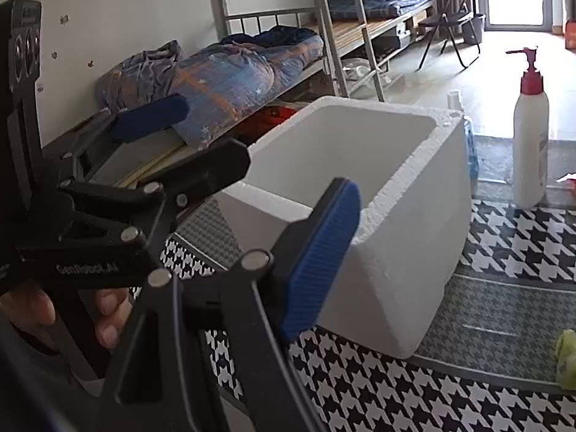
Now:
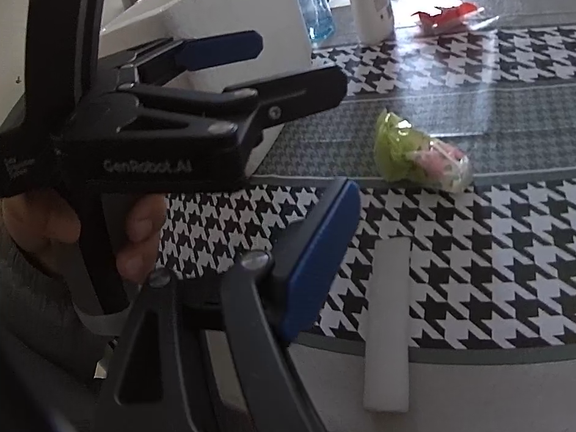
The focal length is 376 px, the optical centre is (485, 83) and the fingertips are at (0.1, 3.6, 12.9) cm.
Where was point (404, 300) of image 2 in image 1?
out of view
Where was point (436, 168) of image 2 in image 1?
out of view
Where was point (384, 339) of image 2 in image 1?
out of view
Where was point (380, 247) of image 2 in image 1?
out of view
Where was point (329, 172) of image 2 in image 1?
[501, 369]
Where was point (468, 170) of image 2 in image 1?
out of view
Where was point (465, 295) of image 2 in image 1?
out of view
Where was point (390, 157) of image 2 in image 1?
out of view
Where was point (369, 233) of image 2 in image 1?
out of view
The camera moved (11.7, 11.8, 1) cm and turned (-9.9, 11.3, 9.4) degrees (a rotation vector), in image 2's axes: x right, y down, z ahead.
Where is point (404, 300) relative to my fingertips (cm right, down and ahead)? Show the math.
Same point in image 1: out of view, so can't triangulate
Depth by eye ≈ 17.1 cm
Right of the camera ≈ -4.3 cm
Down from the camera ≈ 11.4 cm
Offset = (right, down, depth) - fingertips = (-4.3, 11.4, 17.1) - (0.1, 3.6, 12.9) = (-4.4, 7.8, 4.2) cm
Is that point where the fingertips would close? no
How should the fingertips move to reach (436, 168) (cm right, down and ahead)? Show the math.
Same point in image 1: out of view, so can't triangulate
Depth by eye ≈ 22.7 cm
Right of the camera ≈ -3.0 cm
Down from the camera ≈ 5.3 cm
Offset = (right, down, depth) - fingertips = (-3.0, 5.3, 22.7) - (0.1, 3.6, 12.9) = (-3.1, 1.7, 9.8) cm
Is that point where the fingertips would close? no
